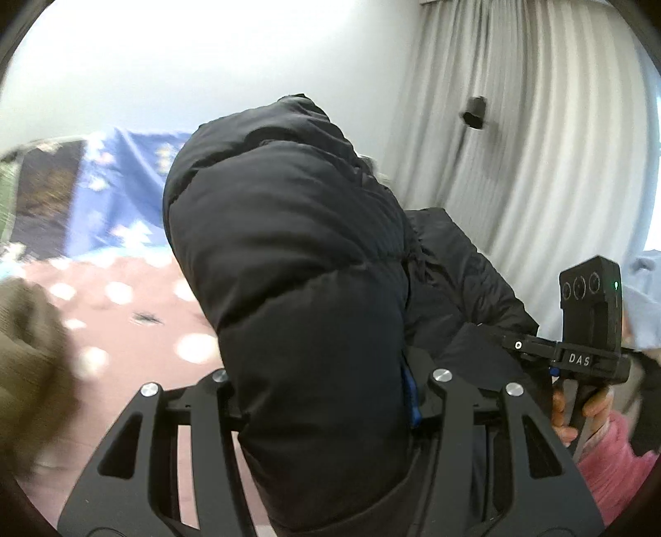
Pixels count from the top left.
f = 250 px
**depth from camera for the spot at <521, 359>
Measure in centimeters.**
Roughly 11.7 cm.

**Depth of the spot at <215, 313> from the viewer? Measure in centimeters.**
Approximately 8.5 cm.

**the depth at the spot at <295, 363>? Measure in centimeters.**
Close to 7.5 cm.

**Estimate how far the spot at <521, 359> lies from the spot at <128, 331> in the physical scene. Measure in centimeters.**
Estimated: 48.5 cm.

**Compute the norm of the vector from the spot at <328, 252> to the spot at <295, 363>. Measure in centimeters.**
Close to 4.0 cm.

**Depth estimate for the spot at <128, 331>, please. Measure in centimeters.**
30.1 cm, roughly.

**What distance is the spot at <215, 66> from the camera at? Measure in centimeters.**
About 85.6 cm.

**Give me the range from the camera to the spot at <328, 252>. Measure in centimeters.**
Its depth is about 9.1 cm.

